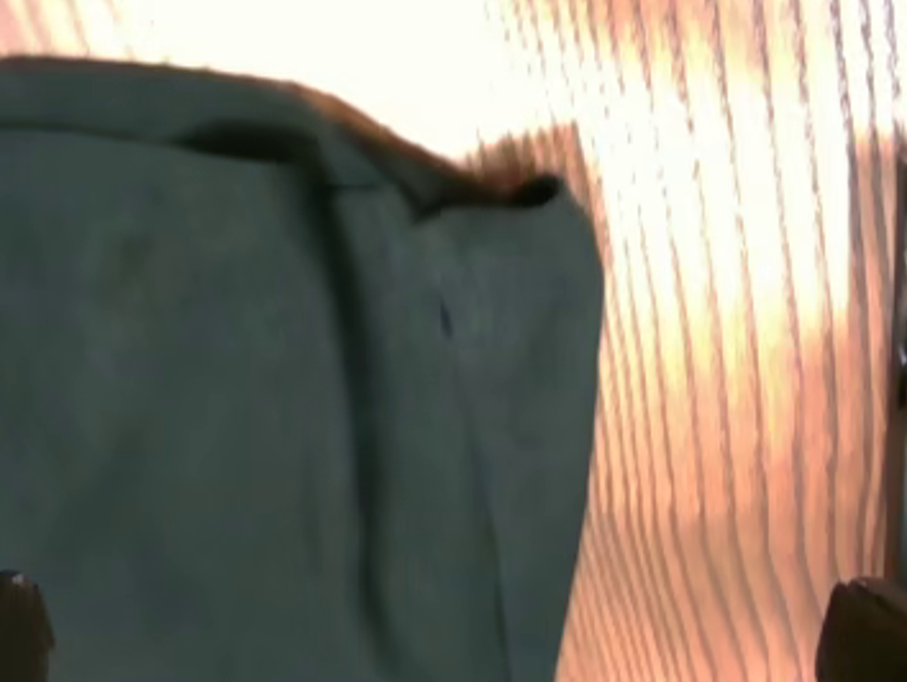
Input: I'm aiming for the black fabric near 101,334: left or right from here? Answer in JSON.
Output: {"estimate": "left"}
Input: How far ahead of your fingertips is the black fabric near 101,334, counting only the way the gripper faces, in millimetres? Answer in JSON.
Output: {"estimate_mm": 149}
